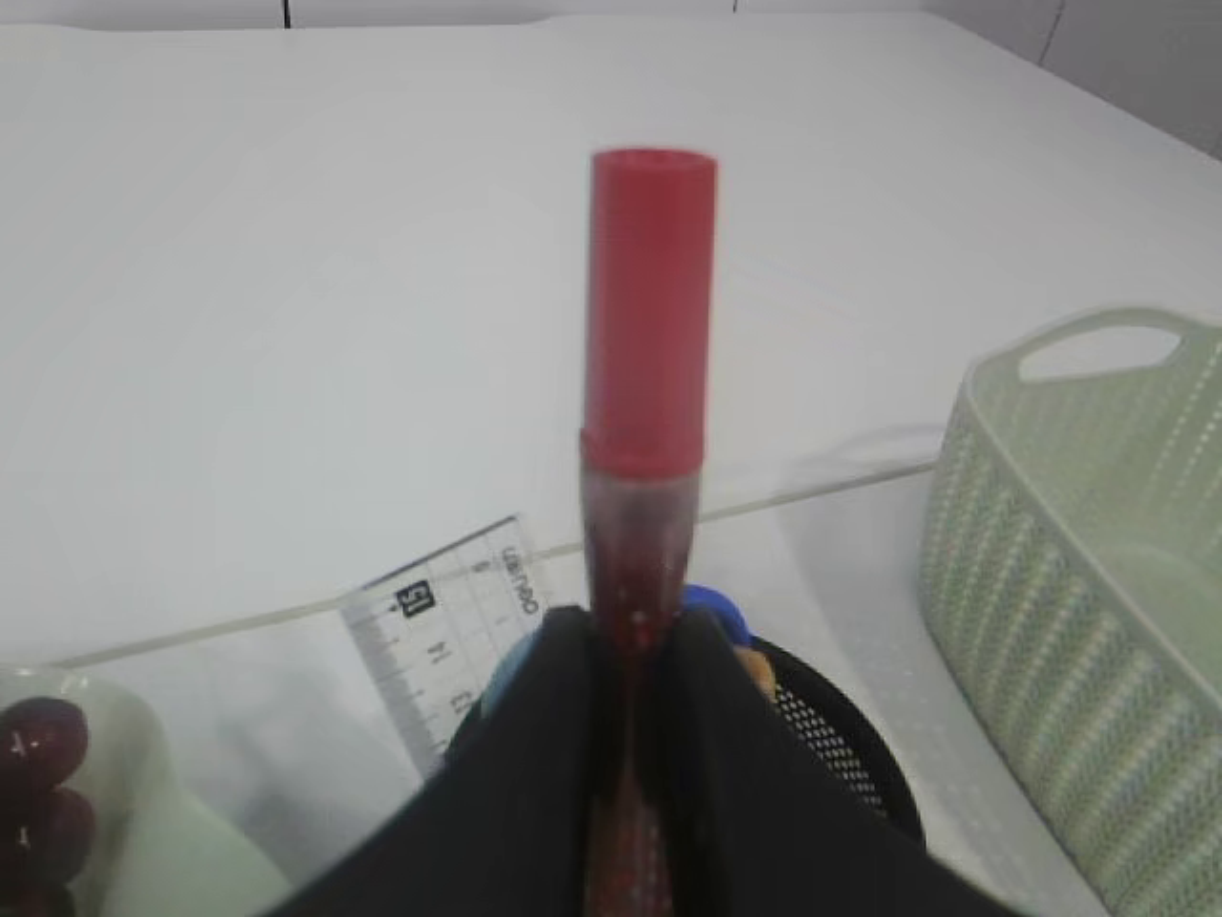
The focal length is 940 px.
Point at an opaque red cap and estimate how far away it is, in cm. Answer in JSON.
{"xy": [655, 195], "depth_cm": 8.8}
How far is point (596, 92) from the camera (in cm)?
69.4
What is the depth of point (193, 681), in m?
0.284
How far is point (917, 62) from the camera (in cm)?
82.1
